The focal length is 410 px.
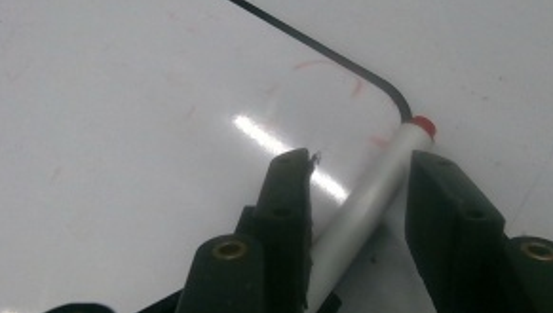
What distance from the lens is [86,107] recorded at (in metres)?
0.140

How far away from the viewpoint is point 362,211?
0.111m

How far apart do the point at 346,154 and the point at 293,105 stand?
25 millimetres

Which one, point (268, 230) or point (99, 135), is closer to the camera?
point (268, 230)

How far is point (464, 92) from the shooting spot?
0.442ft

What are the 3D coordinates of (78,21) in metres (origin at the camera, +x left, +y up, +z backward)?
(0.071, 0.049, -0.162)

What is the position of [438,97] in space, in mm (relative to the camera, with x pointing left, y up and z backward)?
(-54, 20, -134)

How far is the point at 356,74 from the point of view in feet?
0.454

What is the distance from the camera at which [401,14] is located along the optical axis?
0.513 ft

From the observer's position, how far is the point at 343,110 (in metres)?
0.131

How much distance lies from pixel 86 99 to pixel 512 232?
0.137m

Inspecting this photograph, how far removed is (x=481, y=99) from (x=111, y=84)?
0.124 meters

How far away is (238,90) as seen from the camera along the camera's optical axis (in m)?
0.139

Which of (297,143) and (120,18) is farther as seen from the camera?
(120,18)

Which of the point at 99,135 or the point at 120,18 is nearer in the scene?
the point at 99,135

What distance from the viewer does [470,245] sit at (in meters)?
0.068

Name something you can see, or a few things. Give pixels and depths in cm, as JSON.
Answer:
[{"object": "silver marker", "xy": [371, 203], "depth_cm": 11.2}, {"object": "board", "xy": [333, 69], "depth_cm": 14.0}]

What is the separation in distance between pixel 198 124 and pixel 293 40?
1.81 inches
